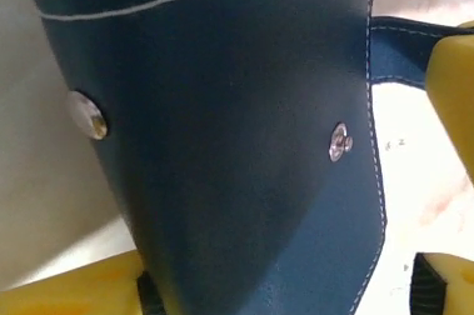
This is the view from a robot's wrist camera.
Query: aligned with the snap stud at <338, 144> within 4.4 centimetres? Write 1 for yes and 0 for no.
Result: 1
